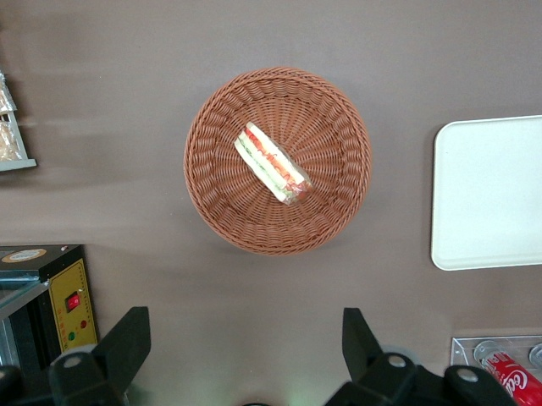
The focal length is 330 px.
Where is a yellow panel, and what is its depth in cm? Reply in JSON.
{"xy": [73, 309], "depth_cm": 55.9}
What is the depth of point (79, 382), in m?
0.094
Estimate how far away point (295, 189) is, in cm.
44.8
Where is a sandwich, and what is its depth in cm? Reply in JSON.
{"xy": [273, 164], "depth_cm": 46.7}
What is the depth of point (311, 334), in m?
0.641
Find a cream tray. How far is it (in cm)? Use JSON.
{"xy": [492, 194], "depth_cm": 57.5}
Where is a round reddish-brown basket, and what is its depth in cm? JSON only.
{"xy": [211, 172], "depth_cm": 55.5}
